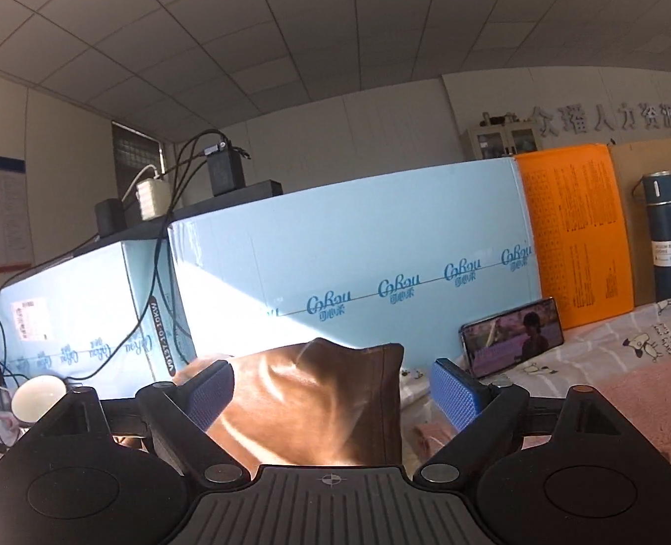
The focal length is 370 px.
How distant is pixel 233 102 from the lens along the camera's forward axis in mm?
3480

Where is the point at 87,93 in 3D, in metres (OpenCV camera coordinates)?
(-2.050, -1.486, 2.286)

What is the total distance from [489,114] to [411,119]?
3.054 ft

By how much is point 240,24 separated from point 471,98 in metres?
2.727

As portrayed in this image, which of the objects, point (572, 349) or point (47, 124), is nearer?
point (572, 349)

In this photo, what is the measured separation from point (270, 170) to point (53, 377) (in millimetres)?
3850

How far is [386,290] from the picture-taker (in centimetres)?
43.7

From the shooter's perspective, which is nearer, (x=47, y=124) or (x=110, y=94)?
(x=47, y=124)

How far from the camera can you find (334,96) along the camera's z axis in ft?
12.900

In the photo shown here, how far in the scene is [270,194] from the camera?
45.8cm

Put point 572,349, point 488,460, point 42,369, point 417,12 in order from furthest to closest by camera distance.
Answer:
point 417,12
point 42,369
point 572,349
point 488,460

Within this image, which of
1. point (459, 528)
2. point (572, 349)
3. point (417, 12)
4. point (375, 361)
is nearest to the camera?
point (459, 528)

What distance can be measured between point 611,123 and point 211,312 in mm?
5201

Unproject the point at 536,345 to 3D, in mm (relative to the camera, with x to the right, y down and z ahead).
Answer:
(270, 98, 438)

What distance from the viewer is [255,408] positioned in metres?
0.294

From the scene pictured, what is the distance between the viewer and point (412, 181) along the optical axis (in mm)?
436

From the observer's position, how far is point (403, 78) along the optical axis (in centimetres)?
371.9

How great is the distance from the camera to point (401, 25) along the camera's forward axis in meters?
2.588

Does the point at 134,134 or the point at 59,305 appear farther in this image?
the point at 134,134

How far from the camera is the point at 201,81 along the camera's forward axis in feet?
9.352

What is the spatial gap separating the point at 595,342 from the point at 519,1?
321.0 centimetres

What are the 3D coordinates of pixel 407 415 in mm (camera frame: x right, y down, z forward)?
(73, 145, 349)

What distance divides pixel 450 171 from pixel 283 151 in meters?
3.870
